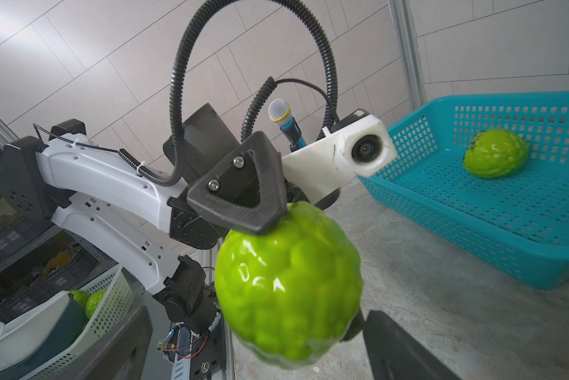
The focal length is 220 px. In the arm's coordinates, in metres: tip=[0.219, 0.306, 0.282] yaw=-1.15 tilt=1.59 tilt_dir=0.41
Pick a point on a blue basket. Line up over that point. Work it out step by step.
Blue basket: pixel (516, 219)
Spot straight below the gripper: (277, 347)
Error right in the picture: about 0.295 m
Error up in the picture: about 0.220 m
Picture right, in the arm's axes = (cos(yaw), sin(yaw)) = (cos(-1.15), sin(-1.15)) = (0.408, -0.913)
Picture up, in the arm's axes = (-sin(yaw), cos(yaw)) = (0.913, 0.408)
Move = error right * picture right + error up * picture up = 0.295 * (0.408, -0.913) + 0.220 * (0.913, 0.408) = (0.321, -0.180) m
Goal = tip + move = (0.219, 0.306) + (0.321, -0.180) = (0.540, 0.126) m
Length of the move = sqrt(0.321^2 + (-0.180)^2) = 0.368 m
Lined up before the move (within 0.02 m)? 0.368 >= 0.02, so no
